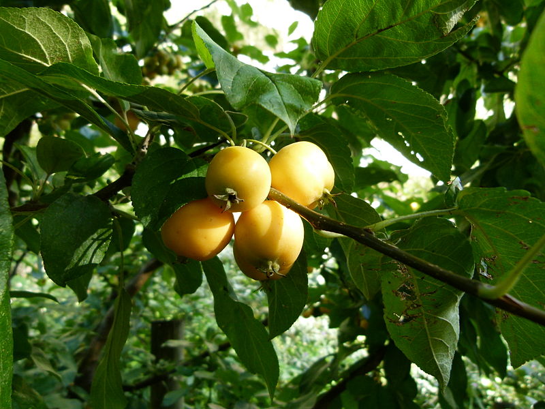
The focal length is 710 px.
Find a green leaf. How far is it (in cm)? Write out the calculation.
Pixel: (151, 99)
Edge pixels: (0, 73), (231, 126)
Size in pixels = sqrt((231 - 0)**2 + (126 - 73)**2) = 237 px
True size ~ 8.2 cm
Depth = focal length * true size / size in pixels = 710 * 8.2 / 237 = 24.6 cm
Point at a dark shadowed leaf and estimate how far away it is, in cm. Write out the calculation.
Pixel: (427, 296)
Edge pixels: (431, 217), (441, 389)
Size in pixels = sqrt((441 - 431)**2 + (389 - 217)**2) = 172 px
True size ~ 6.1 cm
Depth = focal length * true size / size in pixels = 710 * 6.1 / 172 = 25.2 cm
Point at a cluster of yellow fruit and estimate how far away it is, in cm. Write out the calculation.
Pixel: (257, 213)
Edge pixels: (176, 253), (328, 161)
Size in pixels = sqrt((328 - 176)**2 + (253 - 161)**2) = 178 px
True size ~ 6.0 cm
Depth = focal length * true size / size in pixels = 710 * 6.0 / 178 = 23.9 cm
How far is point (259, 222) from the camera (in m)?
0.232
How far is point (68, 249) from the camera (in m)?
0.255
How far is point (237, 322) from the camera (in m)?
0.319
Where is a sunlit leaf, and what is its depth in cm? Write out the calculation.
Pixel: (261, 86)
Edge pixels: (193, 26), (309, 109)
Size in pixels = sqrt((309 - 193)**2 + (109 - 26)**2) = 143 px
True size ~ 4.5 cm
Depth = focal length * true size / size in pixels = 710 * 4.5 / 143 = 22.3 cm
